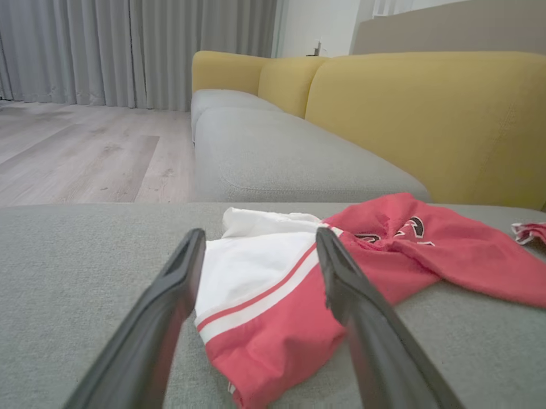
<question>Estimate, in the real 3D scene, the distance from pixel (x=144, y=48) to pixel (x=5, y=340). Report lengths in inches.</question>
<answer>Close to 141.3 in.</answer>
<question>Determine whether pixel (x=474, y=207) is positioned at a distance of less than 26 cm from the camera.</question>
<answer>no</answer>
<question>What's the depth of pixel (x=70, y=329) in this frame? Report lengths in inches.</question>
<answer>Somewhere near 7.0 in.</answer>
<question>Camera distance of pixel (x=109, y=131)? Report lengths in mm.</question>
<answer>Approximately 2124 mm.</answer>
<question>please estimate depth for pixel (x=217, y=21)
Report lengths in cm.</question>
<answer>About 310.4 cm from the camera.</answer>
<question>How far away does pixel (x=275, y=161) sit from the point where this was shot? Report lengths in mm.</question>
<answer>It's 672 mm away.</answer>
